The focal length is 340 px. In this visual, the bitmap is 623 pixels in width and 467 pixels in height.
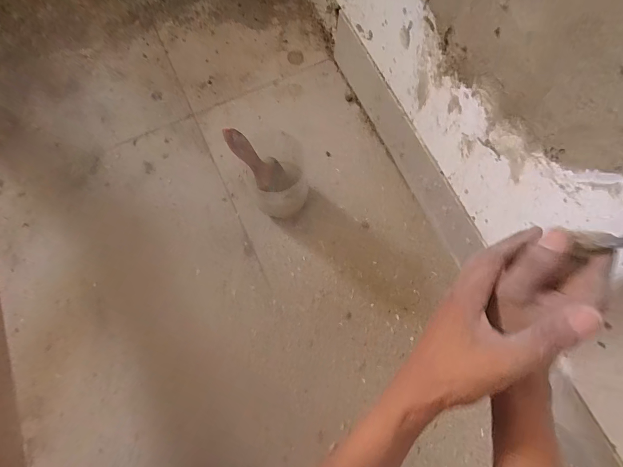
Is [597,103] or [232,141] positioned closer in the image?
[597,103]

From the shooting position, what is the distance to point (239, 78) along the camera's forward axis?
1.978 feet

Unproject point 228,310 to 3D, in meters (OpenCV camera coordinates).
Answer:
(-0.123, 0.113, 0.508)

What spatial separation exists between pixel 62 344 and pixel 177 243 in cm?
21.3

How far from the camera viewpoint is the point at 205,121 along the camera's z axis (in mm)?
574

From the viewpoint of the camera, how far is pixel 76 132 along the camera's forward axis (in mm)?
565

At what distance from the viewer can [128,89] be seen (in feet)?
1.956

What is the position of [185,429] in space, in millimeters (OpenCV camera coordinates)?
(-172, 269, 470)

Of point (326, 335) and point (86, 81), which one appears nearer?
point (326, 335)

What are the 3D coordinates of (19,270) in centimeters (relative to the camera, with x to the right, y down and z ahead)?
(-43.8, 5.5, 51.6)

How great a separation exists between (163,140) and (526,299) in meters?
0.556

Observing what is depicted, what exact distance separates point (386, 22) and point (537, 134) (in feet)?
0.784

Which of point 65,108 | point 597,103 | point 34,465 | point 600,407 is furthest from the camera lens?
point 65,108

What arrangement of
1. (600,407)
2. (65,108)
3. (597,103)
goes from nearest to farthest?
(597,103), (600,407), (65,108)

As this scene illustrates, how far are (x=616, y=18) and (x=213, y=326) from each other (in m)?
0.516

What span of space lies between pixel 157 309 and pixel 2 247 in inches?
10.20

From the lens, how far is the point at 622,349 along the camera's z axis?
30.6cm

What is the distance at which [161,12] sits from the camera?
2.092ft

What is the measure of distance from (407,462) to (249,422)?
220mm

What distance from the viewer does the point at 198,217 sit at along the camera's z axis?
542 millimetres

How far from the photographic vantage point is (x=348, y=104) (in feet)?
1.935

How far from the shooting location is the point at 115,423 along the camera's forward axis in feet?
1.545
